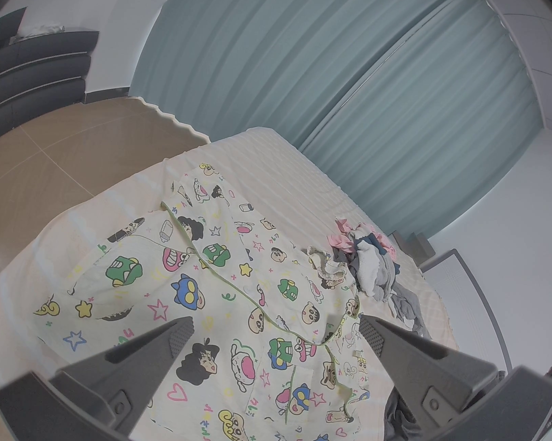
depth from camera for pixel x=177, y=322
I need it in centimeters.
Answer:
7.4 cm.
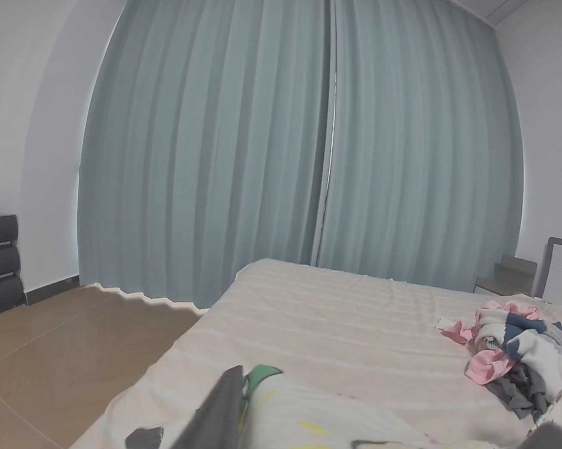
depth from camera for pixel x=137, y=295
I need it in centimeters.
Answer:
123.6 cm.
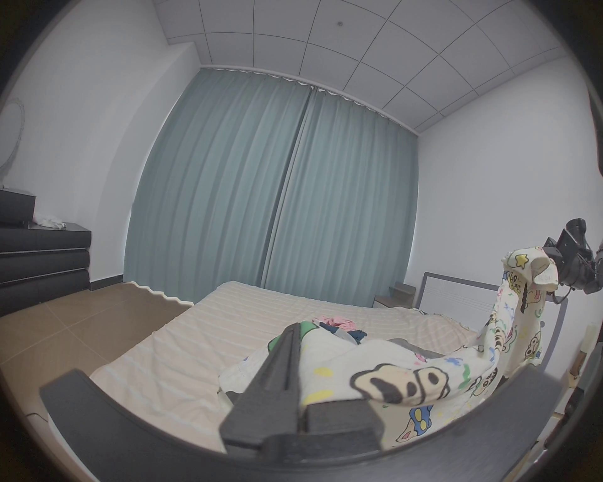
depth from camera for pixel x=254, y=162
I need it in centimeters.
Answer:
152.1 cm.
